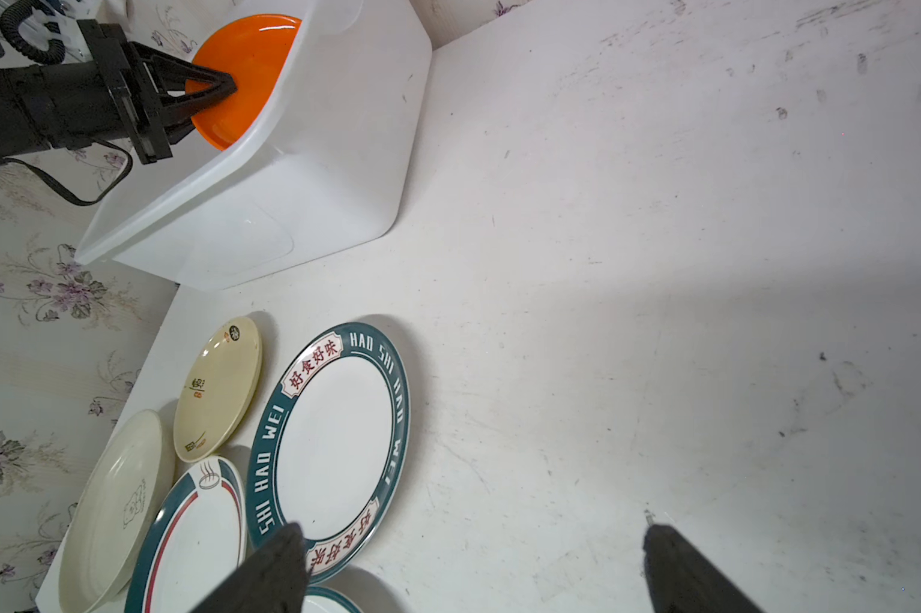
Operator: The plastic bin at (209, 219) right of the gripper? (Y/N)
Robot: N.
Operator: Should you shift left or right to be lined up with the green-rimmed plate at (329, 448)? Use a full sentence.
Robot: To line up with the green-rimmed plate at (329, 448), the gripper must shift left.
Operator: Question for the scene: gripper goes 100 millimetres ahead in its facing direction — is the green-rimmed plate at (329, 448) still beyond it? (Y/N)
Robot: Y.
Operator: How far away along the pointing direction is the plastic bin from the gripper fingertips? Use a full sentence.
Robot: The plastic bin lies ahead of the gripper tips, along the gripper axis, by 295 millimetres.
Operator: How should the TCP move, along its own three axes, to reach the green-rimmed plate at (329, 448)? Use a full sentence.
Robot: Go 112 millimetres to the left, 146 millimetres down and 182 millimetres forward.
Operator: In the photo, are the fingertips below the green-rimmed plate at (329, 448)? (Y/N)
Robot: Y.
